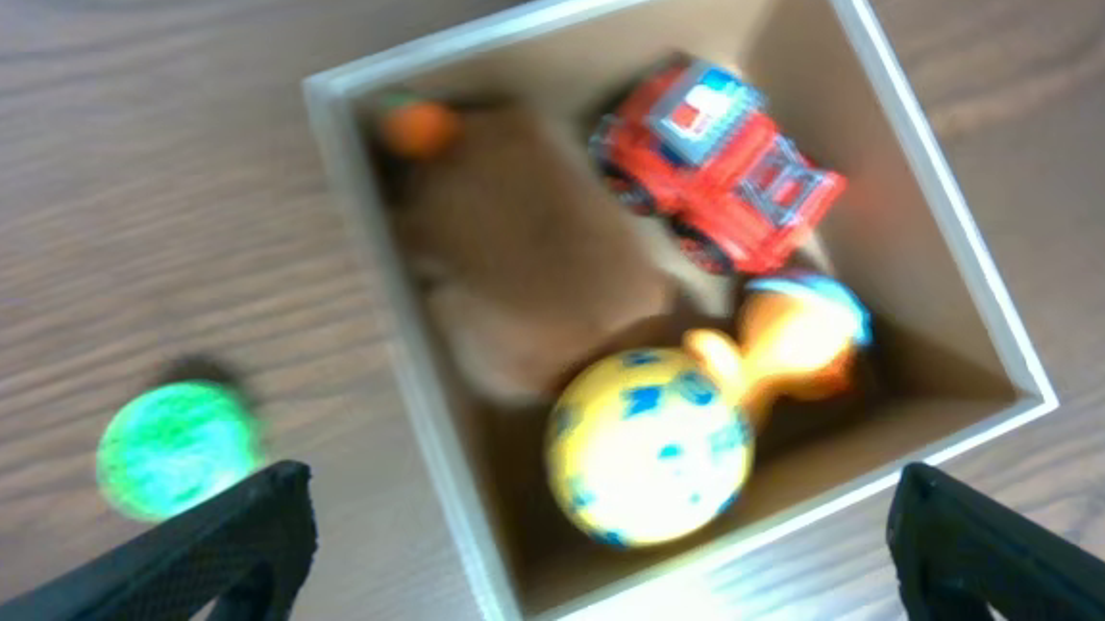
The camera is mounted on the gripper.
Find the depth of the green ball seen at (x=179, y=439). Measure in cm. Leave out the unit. 24.9
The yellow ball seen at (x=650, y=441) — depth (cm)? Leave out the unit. 18.3
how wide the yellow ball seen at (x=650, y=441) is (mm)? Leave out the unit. 63
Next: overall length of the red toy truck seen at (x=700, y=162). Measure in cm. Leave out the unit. 9.3
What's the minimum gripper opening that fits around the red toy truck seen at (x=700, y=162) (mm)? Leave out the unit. 60
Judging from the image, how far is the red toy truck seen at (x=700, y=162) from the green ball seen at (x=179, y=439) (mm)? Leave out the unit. 235
